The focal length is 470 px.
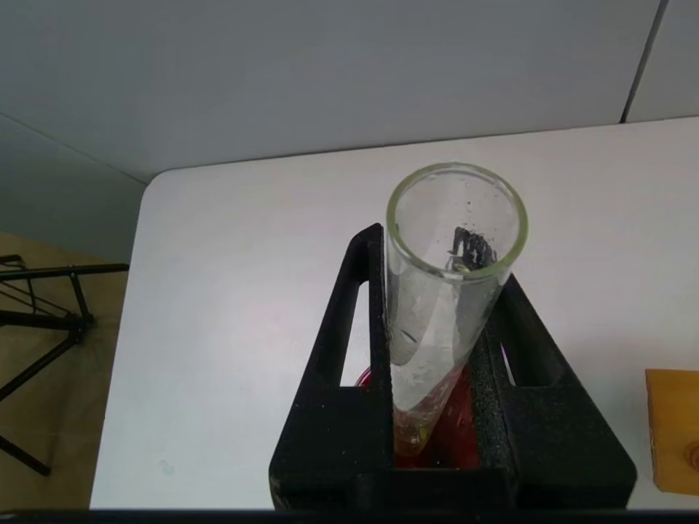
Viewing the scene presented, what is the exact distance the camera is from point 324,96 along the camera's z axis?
0.299 meters

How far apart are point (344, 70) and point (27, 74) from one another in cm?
19.3

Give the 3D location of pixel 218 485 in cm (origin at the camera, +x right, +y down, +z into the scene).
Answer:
(-9.4, 16.1, 34.6)

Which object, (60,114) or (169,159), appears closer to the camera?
(60,114)

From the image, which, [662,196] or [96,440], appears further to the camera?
[96,440]

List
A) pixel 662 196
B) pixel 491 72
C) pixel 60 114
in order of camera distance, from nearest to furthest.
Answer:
1. pixel 491 72
2. pixel 662 196
3. pixel 60 114

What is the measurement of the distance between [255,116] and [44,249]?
5.477ft

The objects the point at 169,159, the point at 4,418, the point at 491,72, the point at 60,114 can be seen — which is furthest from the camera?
the point at 4,418

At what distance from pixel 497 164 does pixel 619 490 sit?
29.4cm

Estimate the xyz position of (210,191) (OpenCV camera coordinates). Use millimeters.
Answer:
(-121, -62, 418)

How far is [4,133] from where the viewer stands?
1.243ft

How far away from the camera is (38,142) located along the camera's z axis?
390mm

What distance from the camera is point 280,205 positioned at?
389 millimetres

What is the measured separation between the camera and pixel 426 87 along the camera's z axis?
27.9 cm

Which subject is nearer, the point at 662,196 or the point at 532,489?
the point at 532,489

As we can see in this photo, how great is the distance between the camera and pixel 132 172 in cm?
44.9

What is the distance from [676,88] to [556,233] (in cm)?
10.8

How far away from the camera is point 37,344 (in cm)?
156.3

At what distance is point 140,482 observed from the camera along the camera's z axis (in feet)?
1.214

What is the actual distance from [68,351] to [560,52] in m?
1.651

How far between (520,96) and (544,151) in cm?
5.6

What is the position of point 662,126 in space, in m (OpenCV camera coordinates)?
(0.208, -0.090, 0.296)

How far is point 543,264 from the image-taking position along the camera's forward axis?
0.302m
